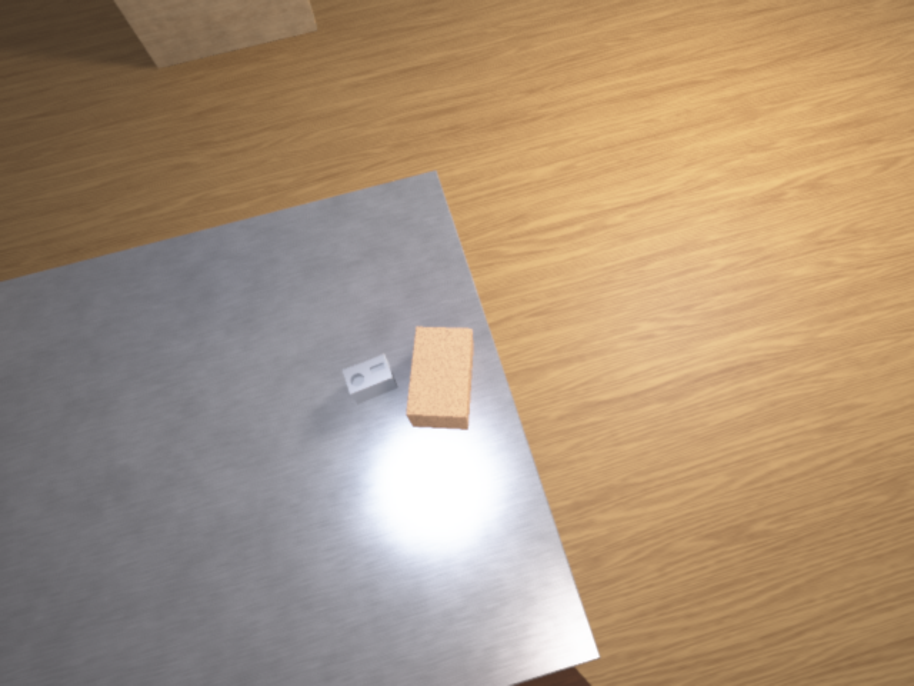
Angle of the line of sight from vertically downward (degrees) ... 25
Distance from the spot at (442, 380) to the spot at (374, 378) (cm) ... 10.5
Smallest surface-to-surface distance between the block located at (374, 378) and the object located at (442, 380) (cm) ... 3.0
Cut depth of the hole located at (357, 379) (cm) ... 1.3
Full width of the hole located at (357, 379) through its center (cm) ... 2.1
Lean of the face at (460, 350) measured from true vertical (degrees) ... 90
